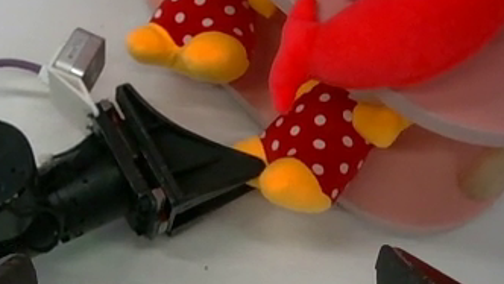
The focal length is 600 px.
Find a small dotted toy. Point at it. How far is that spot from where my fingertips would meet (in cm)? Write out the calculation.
Where the fingertips would meet: pixel (203, 266), depth: about 14.9 cm
Small dotted toy: pixel (315, 146), depth: about 41.5 cm
Ahead = object depth - fingertip depth = 41.5 - 14.9 = 26.6 cm
Right of the fingertips: about 6.8 cm
Down from the fingertips: about -4.8 cm
Distance = sqrt(ahead^2 + right^2 + down^2) = sqrt(26.6^2 + 6.8^2 + (-4.8)^2) = 27.9 cm
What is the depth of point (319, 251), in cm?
48.0
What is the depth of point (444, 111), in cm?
30.6
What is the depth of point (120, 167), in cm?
40.2
